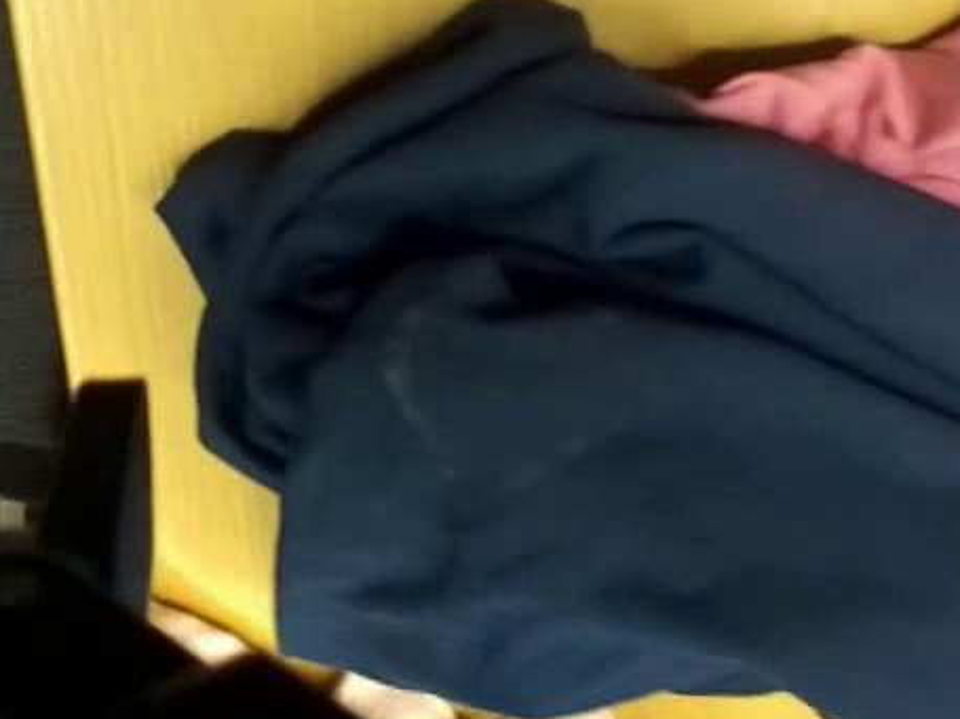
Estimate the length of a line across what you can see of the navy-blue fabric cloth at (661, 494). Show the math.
Physical span ≈ 13.7 cm
Opposite edges: (602, 703), (764, 135)
Apparent span = √((764 − 602)² + (703 − 135)²) = 591 px
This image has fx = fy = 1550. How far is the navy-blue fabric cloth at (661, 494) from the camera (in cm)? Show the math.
Depth = focal length × physical span / apparent span = 1550 × 13.7 / 591 = 35.9 cm
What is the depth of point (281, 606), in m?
0.362
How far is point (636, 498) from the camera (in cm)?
33.5
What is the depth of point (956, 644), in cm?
35.5
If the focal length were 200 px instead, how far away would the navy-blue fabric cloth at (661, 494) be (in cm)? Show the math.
Depth = focal length × physical span / apparent span = 200 × 13.7 / 591 = 4.6 cm
